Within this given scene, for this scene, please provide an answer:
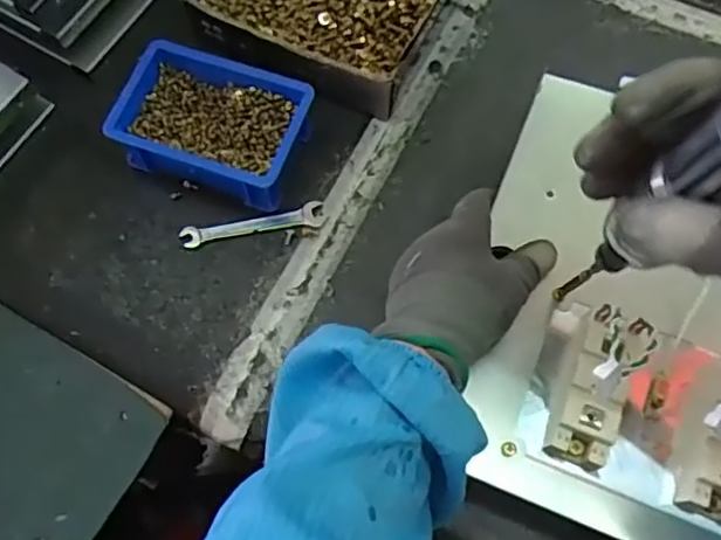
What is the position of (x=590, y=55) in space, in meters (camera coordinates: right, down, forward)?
(0.210, -0.197, 0.633)

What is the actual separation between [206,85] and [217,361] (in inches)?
9.59

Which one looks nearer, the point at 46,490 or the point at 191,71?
the point at 46,490

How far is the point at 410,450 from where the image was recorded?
35.2 cm

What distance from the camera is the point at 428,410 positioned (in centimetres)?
34.7

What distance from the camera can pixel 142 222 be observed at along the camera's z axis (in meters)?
0.569

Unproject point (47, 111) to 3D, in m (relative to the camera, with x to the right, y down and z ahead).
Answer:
(-0.283, -0.143, 0.596)

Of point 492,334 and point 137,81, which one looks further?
point 137,81

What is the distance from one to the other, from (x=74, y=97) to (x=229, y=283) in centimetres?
23.7

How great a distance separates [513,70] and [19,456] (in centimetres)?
52.2

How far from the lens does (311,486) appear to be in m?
0.311

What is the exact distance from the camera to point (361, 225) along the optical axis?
56.3 cm

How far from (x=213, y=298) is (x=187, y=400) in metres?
0.083

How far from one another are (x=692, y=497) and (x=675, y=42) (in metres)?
0.420

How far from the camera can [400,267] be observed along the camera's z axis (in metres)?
0.455

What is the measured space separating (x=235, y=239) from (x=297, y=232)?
5.2cm

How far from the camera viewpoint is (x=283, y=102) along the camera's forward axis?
565 millimetres

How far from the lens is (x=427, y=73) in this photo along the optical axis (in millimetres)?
621

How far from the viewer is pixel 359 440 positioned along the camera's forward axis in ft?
1.086

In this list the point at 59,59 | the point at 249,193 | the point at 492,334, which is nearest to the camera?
the point at 492,334

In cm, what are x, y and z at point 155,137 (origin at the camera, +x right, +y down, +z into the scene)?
(-17.3, -11.2, 56.3)

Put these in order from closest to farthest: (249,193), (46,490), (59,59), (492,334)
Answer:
1. (492,334)
2. (46,490)
3. (249,193)
4. (59,59)
